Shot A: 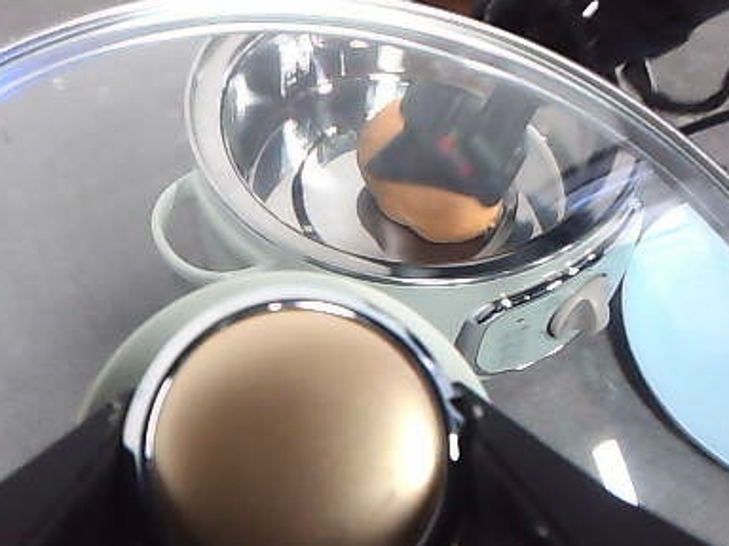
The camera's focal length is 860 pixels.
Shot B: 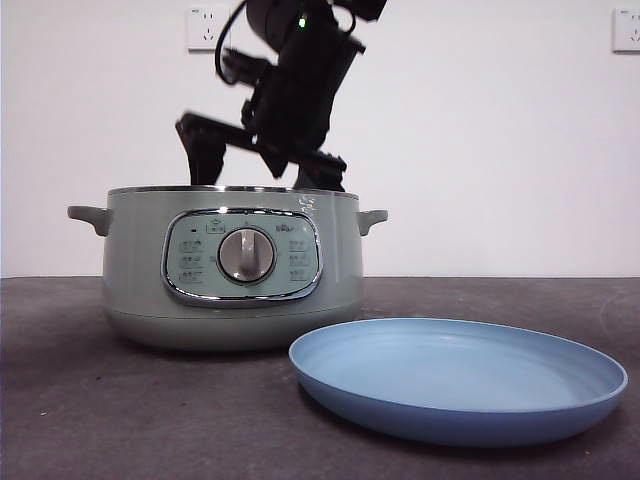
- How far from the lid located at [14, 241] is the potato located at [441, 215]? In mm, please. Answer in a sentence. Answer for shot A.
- The direct distance between the potato located at [441, 215] and the lid located at [14, 241] works out to 303 mm.
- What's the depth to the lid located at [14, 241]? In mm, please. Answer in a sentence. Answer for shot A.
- Seen from the camera, the lid located at [14, 241] lies at a depth of 557 mm.
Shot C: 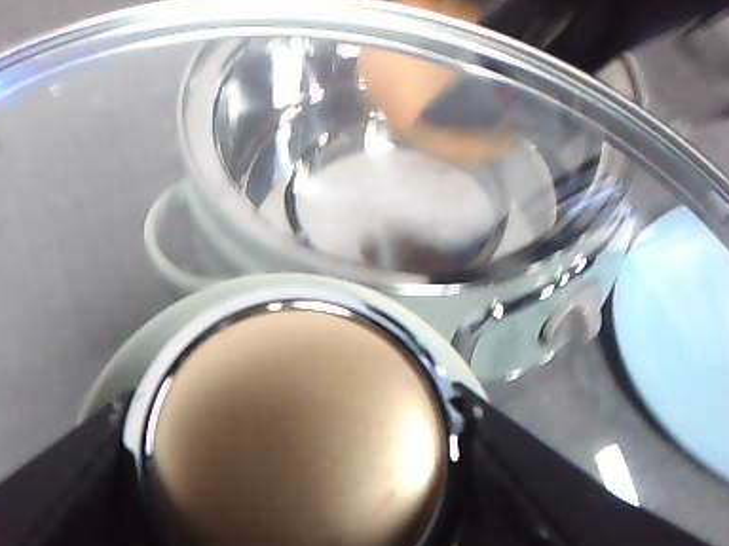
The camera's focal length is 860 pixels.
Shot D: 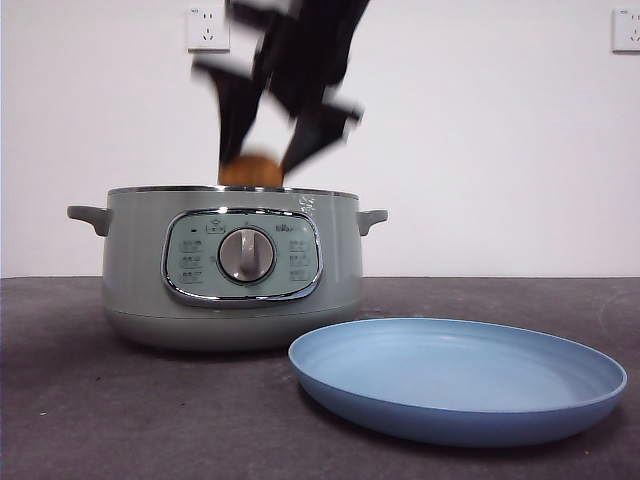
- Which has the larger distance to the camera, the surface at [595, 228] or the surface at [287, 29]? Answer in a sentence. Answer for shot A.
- Between the surface at [595, 228] and the surface at [287, 29], the object deeper in the scene is the surface at [595, 228].
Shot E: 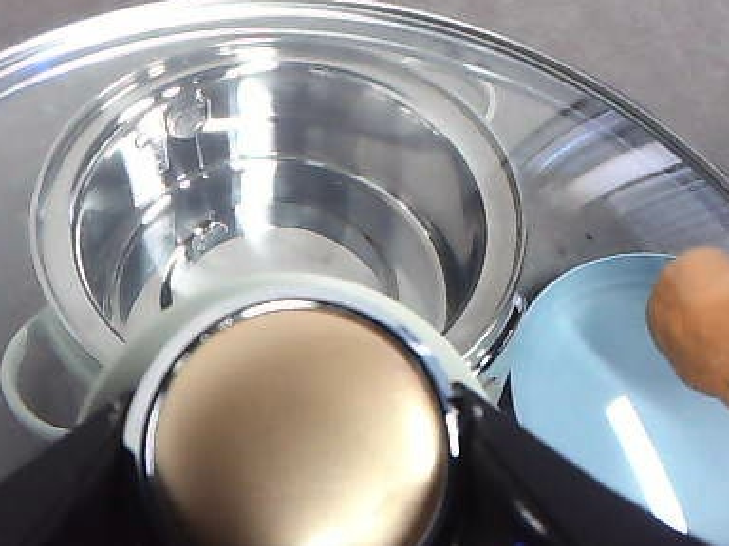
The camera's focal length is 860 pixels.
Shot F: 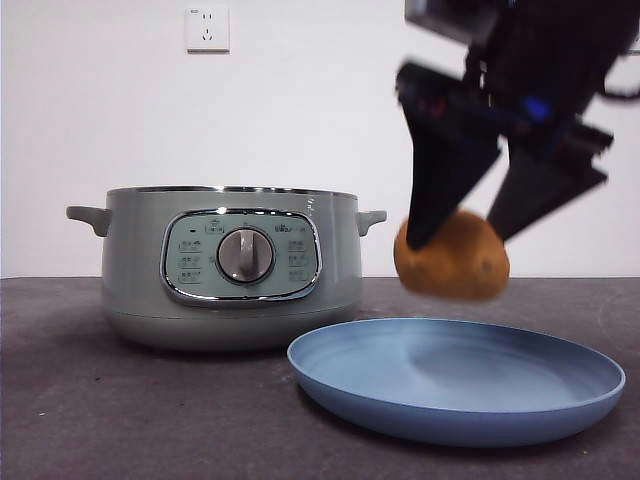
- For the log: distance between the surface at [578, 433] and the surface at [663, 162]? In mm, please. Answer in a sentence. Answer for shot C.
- Measured in 3D, the distance from the surface at [578, 433] to the surface at [663, 162] is 352 mm.
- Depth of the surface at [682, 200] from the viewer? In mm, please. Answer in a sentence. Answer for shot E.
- Along the camera's viewing axis, the surface at [682, 200] is 180 mm out.
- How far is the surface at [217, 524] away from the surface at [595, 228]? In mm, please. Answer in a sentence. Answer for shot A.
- The actual distance between the surface at [217, 524] and the surface at [595, 228] is close to 338 mm.
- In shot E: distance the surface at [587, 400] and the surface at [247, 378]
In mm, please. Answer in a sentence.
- The surface at [587, 400] and the surface at [247, 378] are 435 mm apart.
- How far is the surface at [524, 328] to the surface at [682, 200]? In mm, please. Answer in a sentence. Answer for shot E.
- The surface at [524, 328] and the surface at [682, 200] are 351 mm apart.
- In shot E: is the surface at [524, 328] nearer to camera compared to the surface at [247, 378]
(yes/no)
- no
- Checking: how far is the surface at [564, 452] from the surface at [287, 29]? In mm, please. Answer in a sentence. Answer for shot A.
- Taking depth into account, the surface at [564, 452] and the surface at [287, 29] are 369 mm apart.
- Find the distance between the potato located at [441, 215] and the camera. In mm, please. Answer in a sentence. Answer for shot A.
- The picture puts the potato located at [441, 215] at a depth of 418 mm.
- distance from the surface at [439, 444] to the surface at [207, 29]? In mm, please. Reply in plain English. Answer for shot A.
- Straight-line distance, the surface at [439, 444] to the surface at [207, 29]: 103 mm.
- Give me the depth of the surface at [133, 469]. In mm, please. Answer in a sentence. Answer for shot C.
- The z-distance from the camera to the surface at [133, 469] is 111 mm.
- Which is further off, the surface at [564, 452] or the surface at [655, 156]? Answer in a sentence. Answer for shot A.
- Between the surface at [564, 452] and the surface at [655, 156], the object deeper in the scene is the surface at [564, 452].
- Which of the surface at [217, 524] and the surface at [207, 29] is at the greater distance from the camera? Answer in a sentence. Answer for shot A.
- Between the surface at [217, 524] and the surface at [207, 29], the greater distance from the camera belongs to the surface at [207, 29].
